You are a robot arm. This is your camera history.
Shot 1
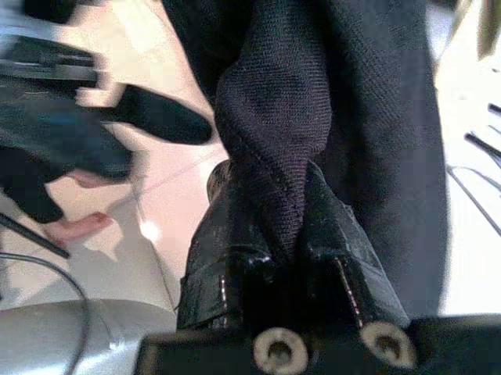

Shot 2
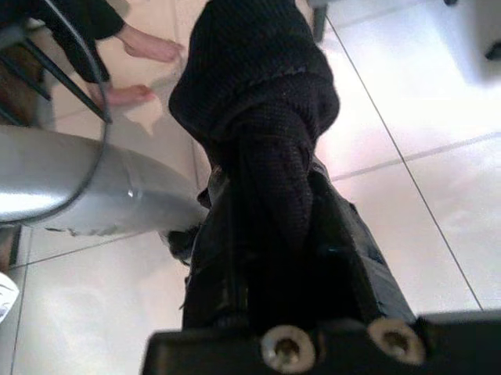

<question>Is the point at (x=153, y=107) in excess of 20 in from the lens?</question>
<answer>Yep.</answer>
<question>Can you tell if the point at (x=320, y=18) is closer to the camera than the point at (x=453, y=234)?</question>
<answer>Nope.</answer>
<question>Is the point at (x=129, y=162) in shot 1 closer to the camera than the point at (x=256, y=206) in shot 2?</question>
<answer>Nope.</answer>
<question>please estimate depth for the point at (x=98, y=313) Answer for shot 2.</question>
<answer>33.0 in.</answer>
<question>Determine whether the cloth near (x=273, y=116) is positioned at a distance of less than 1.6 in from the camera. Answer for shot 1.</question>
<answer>Nope.</answer>
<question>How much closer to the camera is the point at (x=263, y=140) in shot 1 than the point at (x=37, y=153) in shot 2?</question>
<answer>7.1 in.</answer>
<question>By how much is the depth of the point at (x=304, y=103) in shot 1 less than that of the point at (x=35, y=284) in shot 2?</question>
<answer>33.8 in.</answer>
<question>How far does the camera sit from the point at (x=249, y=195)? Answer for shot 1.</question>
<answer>2.5 in.</answer>
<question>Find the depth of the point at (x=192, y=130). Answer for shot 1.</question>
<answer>7.5 in.</answer>
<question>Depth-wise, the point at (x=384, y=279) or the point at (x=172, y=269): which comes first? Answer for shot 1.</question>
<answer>The point at (x=384, y=279).</answer>
